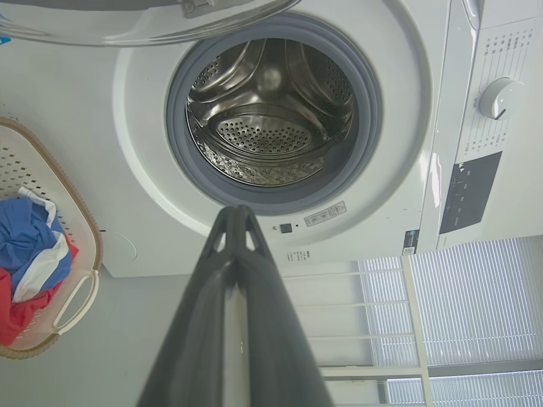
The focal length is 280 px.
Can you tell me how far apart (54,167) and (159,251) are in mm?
274

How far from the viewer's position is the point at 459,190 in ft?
1.672

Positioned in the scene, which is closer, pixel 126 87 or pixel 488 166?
pixel 126 87

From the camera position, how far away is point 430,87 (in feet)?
1.293

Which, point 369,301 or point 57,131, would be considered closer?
point 57,131

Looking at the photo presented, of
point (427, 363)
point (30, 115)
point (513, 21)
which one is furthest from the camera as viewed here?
point (427, 363)

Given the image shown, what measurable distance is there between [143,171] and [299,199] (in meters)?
0.297

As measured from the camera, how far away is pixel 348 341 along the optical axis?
6.524 feet

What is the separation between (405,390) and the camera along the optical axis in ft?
6.079

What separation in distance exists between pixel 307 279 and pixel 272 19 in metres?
1.925

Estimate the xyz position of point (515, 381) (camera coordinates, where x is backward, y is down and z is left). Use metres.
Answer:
(-1.651, 1.025, -1.400)

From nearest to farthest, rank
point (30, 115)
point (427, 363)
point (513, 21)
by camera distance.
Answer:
point (513, 21)
point (30, 115)
point (427, 363)

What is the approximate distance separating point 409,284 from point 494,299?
50.4 centimetres

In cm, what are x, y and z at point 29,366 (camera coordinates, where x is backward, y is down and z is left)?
(-46.3, 30.2, 44.5)

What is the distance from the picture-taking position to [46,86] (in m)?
0.393

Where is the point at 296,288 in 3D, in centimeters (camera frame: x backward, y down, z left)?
(-209.3, 62.9, -17.3)

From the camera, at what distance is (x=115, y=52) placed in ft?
1.202

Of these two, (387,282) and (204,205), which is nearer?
(204,205)

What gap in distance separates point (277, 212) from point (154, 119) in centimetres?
28.2

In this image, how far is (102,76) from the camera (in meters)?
0.384

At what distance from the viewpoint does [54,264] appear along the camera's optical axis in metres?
0.377

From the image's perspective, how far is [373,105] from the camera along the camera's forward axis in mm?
424

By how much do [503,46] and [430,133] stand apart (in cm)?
13.9
